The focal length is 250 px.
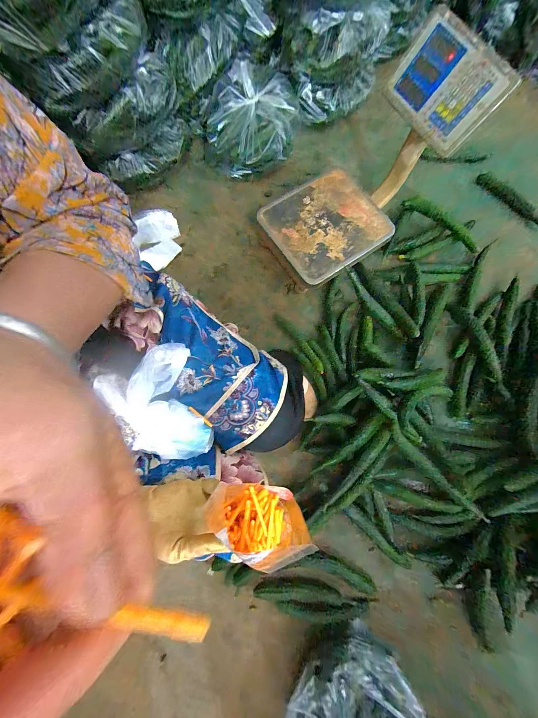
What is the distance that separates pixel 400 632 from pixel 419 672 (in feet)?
0.277

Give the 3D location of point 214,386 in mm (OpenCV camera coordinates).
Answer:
(-70, 36, 326)

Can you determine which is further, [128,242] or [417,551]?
[417,551]

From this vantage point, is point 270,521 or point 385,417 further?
point 385,417

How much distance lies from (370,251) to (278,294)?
0.976 feet

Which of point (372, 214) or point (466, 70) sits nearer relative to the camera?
point (466, 70)

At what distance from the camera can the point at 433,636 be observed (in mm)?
597

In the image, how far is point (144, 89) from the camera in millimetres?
671

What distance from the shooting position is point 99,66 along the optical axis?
1.945ft

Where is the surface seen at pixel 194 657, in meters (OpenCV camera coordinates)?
(-0.178, 0.715, 0.606)

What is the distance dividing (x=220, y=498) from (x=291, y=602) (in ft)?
1.769

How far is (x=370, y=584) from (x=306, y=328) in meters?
0.670

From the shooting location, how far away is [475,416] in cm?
69.8

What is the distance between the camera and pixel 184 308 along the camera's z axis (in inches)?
13.60

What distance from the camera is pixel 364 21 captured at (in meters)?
0.702

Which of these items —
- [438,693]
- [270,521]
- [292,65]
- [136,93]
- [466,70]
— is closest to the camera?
[270,521]

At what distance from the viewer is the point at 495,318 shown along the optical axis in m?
0.739

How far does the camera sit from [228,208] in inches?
34.02

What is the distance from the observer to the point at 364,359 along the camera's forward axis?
2.332ft

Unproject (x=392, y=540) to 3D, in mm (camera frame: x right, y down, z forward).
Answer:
(304, 447, 623)

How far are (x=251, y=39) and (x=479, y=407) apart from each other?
1350mm

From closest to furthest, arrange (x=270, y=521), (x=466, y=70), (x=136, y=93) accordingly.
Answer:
(x=270, y=521) → (x=466, y=70) → (x=136, y=93)

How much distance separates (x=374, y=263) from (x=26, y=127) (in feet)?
2.664
